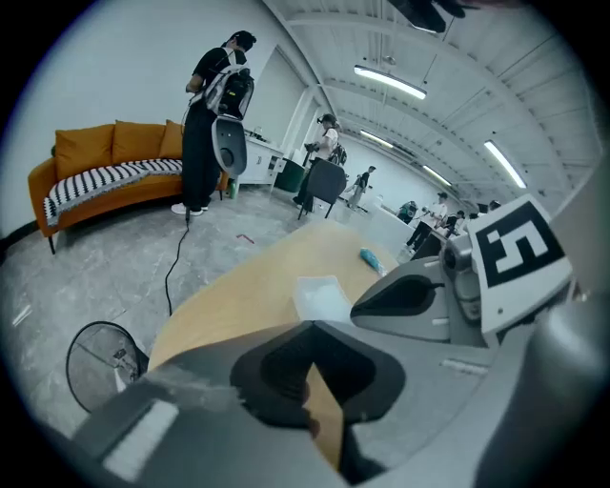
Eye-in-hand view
3D distance between the spot at pixel (x=397, y=175) and the spot at pixel (x=376, y=128) (centimetres)	183
3D distance between the spot at pixel (x=295, y=180) and the spot at pixel (x=304, y=222) (centimetres)	161
3D distance between the spot at pixel (x=272, y=122) and the spot at pixel (x=348, y=118) (centimetres)	285
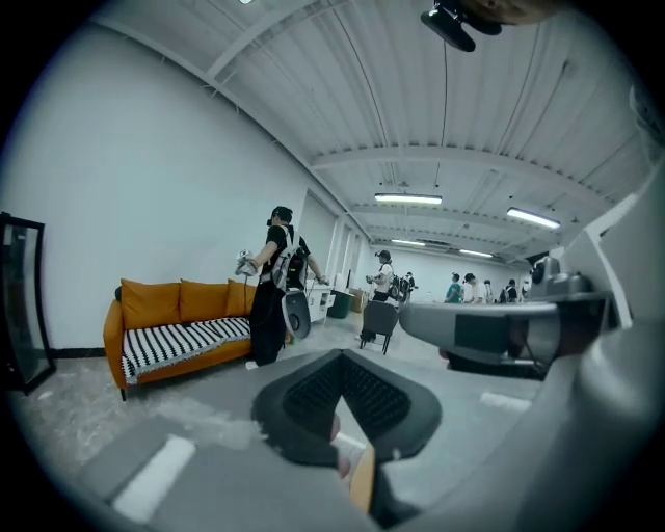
3D distance between the spot at pixel (x=477, y=219) and the spot at pixel (x=195, y=300) (centimetres)	475
3D distance between the spot at pixel (x=423, y=360) and the spot at pixel (x=315, y=309) (centimetres)	188
3D distance between the spot at pixel (x=307, y=159) and the spot at pixel (x=417, y=352) (centimetres)	355
